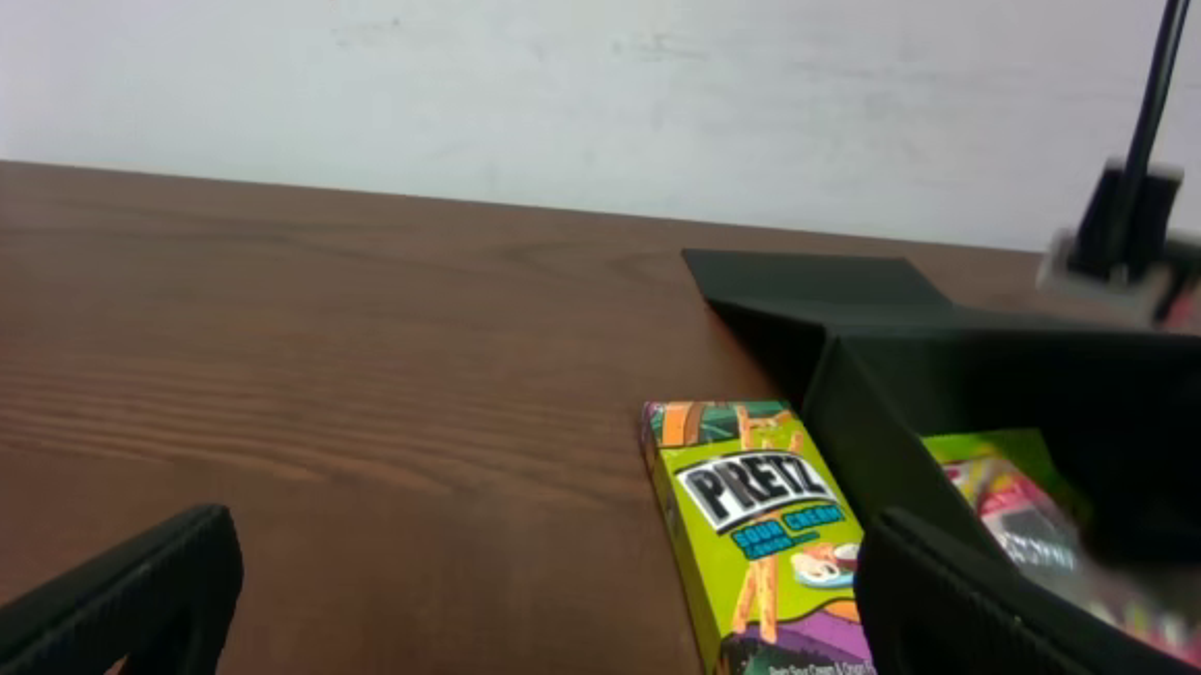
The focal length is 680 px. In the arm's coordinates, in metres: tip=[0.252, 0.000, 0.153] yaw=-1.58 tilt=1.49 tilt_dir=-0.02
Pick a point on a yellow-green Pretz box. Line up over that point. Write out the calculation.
Yellow-green Pretz box: at (760, 522)
Where the gripper would land: below the picture
Gap right in the picture ≈ 0.102 m
Gap up in the picture ≈ 0.126 m
Picture right, in the arm's axes = (cos(yaw), sin(yaw)) = (cos(-1.58), sin(-1.58)) = (-0.009, -1.000)
Picture up, in the arm's axes = (-sin(yaw), cos(yaw)) = (1.000, -0.009)
Move = gap right × picture right + gap up × picture up = 0.102 × (-0.009, -1.000) + 0.126 × (1.000, -0.009) = (0.125, -0.103) m
Target = tip + move = (0.252, 0.000) + (0.125, -0.103) = (0.377, -0.103) m
Length of the move = √(0.125² + (-0.103)²) = 0.162 m
Lined up to begin with (within 0.02 m)? 0.162 ≥ 0.02, so no
